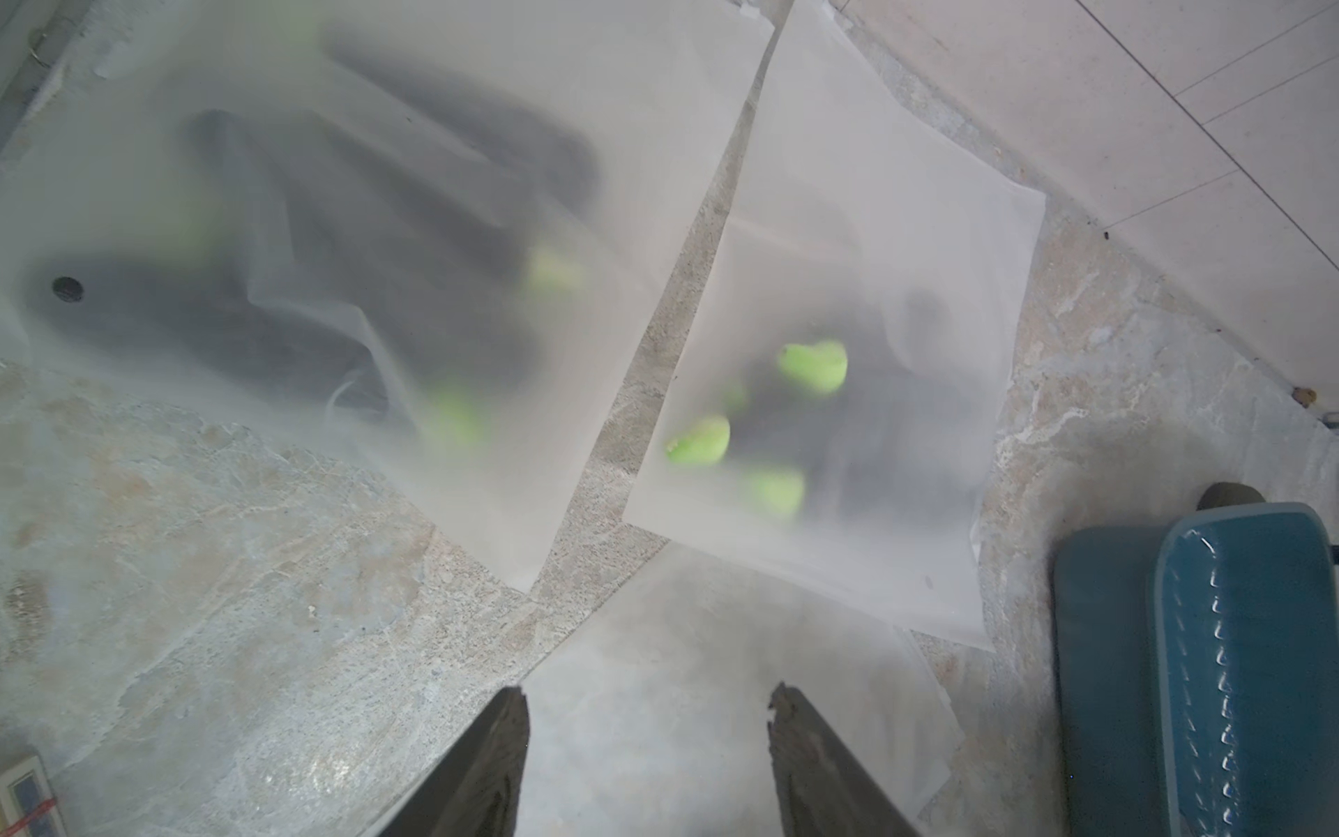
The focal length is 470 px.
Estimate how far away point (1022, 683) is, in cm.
34.7
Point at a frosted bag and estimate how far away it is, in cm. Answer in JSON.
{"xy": [755, 480], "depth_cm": 27.7}
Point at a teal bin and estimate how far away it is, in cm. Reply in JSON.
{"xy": [1141, 632], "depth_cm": 32.2}
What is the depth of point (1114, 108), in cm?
36.2
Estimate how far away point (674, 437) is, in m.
0.26
